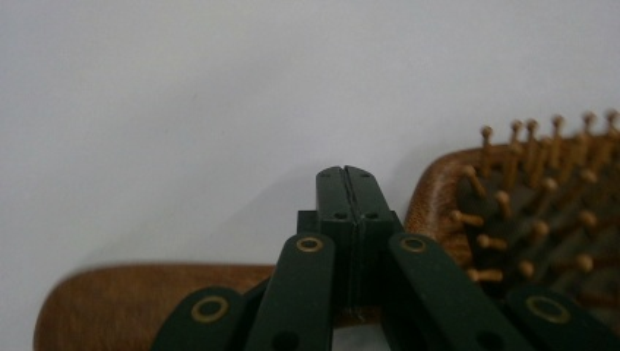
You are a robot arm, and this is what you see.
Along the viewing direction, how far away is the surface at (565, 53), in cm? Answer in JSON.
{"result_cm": 13.8}

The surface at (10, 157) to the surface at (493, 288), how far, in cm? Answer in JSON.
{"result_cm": 17.7}

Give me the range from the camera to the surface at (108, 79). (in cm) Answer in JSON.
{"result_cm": 13.9}

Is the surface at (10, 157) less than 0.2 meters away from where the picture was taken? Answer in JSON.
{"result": true}

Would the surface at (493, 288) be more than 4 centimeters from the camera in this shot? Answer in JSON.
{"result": true}

